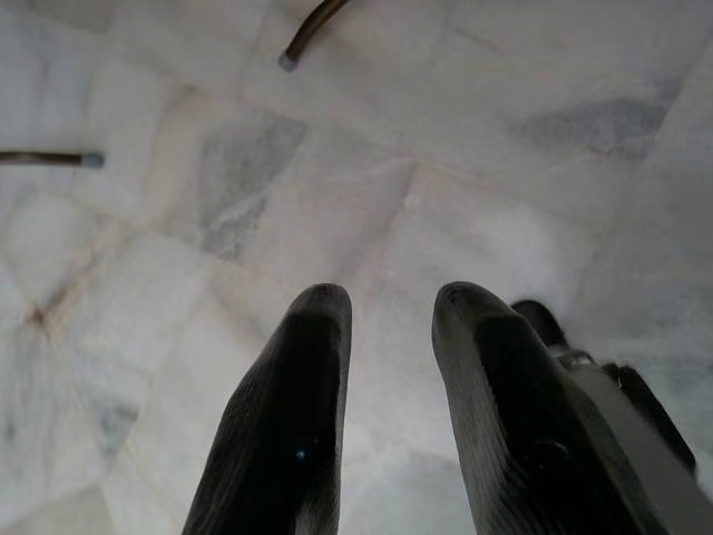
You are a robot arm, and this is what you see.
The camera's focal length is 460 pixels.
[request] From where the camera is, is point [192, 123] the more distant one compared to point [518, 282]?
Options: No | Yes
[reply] Yes
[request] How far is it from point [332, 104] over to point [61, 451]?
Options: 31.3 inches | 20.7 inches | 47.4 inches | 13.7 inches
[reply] 31.3 inches
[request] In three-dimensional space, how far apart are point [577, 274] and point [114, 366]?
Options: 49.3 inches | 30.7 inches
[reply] 30.7 inches
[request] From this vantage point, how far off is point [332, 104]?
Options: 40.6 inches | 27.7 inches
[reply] 27.7 inches
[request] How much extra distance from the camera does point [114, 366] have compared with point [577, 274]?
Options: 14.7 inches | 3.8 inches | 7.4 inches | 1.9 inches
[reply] 7.4 inches
